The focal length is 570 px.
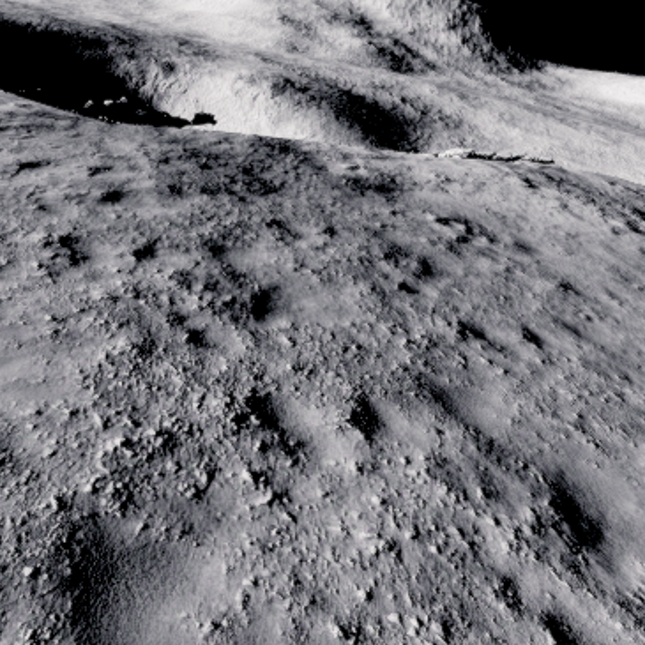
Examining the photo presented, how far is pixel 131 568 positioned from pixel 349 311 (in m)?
4.86

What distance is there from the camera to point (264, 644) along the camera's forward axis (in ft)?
11.2

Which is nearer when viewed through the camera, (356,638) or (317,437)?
(356,638)

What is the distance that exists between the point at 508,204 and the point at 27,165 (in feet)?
45.8

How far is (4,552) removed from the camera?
11.0 feet

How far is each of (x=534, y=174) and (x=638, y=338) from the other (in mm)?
18670

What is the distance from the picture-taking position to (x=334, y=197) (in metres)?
13.4

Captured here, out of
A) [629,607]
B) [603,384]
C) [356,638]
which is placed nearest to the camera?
[356,638]

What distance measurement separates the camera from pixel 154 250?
803 centimetres

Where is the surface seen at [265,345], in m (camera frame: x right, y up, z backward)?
(-0.66, -0.23, -6.46)

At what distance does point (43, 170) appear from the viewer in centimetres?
990

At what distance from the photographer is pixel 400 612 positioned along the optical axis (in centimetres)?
390

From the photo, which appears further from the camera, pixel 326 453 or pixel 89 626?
pixel 326 453

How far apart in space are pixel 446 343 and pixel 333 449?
317cm

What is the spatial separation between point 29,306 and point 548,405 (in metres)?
6.00

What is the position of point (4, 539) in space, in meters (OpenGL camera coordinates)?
(-1.92, -1.29, -3.43)

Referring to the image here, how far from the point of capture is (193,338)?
6.20m

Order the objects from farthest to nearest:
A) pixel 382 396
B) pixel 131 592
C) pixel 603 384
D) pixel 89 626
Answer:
pixel 603 384
pixel 382 396
pixel 131 592
pixel 89 626

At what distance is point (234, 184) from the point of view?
481 inches

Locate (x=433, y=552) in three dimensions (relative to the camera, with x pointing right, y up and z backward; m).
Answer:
(0.80, -1.66, -4.44)

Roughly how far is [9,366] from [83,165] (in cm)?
718

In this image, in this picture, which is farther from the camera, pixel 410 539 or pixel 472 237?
pixel 472 237

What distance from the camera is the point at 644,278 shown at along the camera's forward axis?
44.8 ft
